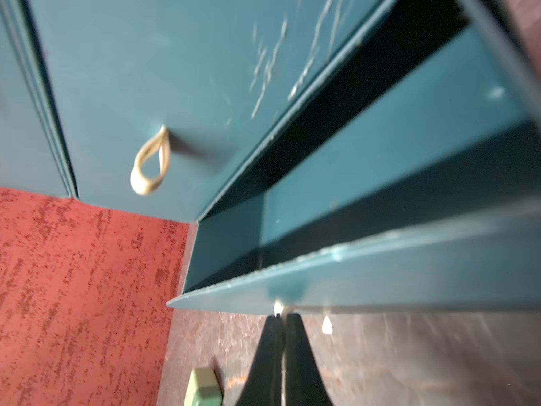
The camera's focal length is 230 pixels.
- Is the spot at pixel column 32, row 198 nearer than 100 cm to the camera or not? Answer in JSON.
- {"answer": true}
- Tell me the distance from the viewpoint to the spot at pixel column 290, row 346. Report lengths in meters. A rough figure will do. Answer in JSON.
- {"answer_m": 0.08}
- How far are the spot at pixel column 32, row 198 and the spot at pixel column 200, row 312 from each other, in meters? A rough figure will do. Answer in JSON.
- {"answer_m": 0.49}
